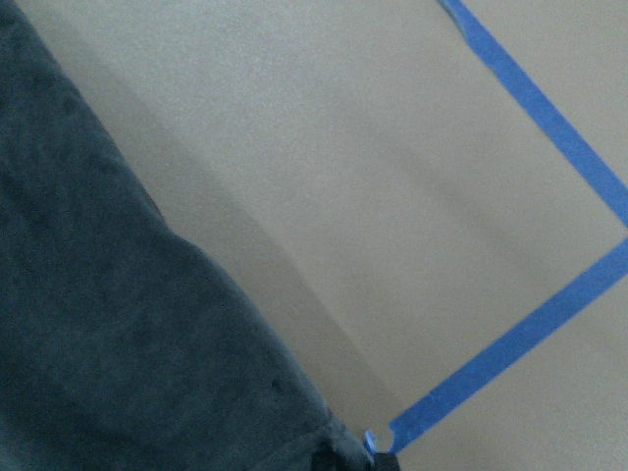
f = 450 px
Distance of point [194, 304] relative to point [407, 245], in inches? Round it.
3 inches
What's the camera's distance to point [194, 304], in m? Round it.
0.16 metres
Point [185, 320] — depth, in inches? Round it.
6 inches
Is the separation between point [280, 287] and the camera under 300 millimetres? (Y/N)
Y
